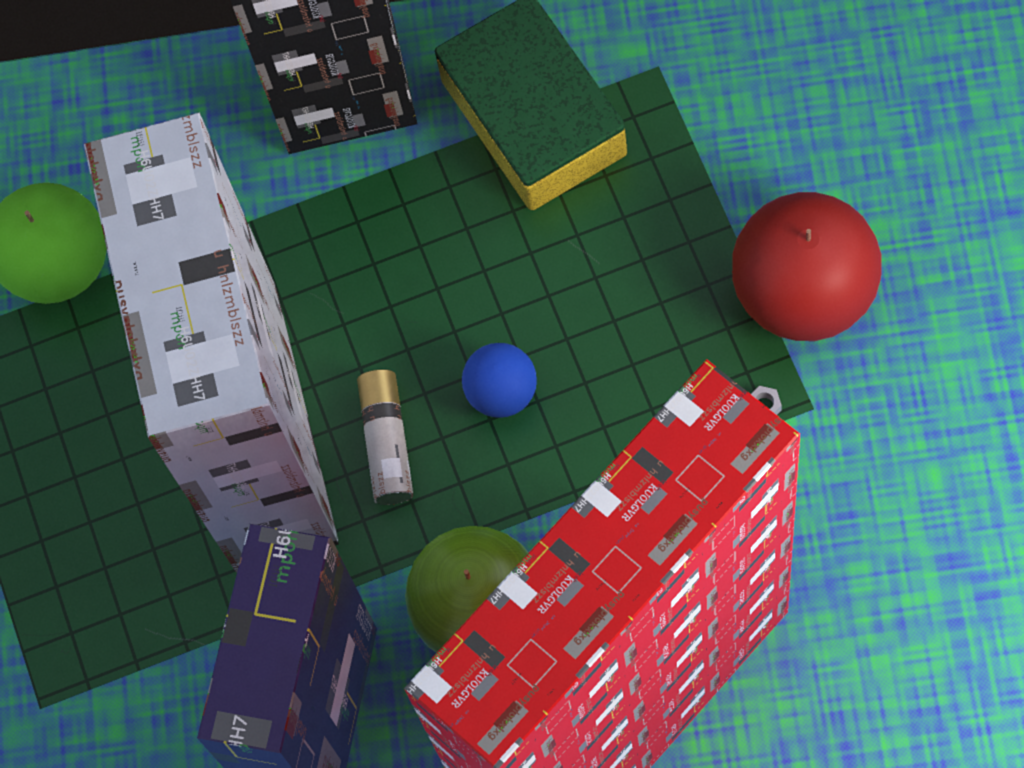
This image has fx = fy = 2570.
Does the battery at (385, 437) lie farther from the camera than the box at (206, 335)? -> Yes.
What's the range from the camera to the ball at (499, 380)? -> 4.4 ft.
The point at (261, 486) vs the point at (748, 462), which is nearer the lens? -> The point at (748, 462).
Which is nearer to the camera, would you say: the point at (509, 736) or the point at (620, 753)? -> The point at (509, 736).
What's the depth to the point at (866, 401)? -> 4.5 ft.
